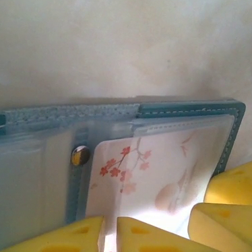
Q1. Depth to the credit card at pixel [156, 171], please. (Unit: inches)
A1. 3.9

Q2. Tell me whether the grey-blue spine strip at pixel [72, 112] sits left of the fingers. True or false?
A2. true

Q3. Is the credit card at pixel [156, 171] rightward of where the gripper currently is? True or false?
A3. true

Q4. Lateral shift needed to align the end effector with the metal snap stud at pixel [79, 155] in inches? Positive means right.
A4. -0.4

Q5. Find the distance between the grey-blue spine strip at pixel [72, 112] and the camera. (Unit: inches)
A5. 3.0

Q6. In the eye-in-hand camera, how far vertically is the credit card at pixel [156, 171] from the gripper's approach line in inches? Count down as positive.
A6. -0.6

